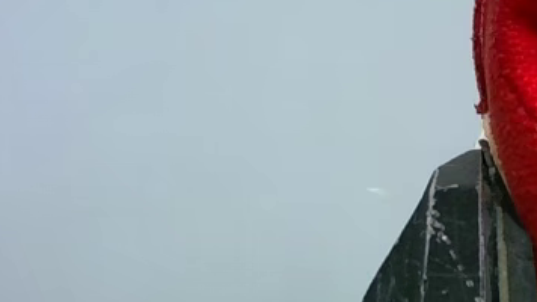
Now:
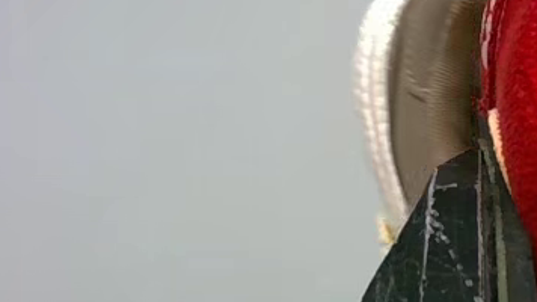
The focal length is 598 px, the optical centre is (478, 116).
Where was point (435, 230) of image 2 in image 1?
on the gripper
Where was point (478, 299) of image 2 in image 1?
on the gripper
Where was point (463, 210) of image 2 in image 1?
on the gripper
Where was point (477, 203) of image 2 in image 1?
on the gripper
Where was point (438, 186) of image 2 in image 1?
on the gripper
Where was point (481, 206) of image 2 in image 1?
on the gripper
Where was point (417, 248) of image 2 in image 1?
on the gripper
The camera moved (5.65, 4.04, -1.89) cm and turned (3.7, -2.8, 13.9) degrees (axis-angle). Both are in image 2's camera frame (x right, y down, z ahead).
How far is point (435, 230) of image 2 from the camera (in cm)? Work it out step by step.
In image 1: it moves with the camera, so can't triangulate
Estimated depth ≈ 6.7 cm
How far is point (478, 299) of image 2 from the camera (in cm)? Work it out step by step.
In image 1: it moves with the camera, so can't triangulate
Estimated depth ≈ 6.1 cm
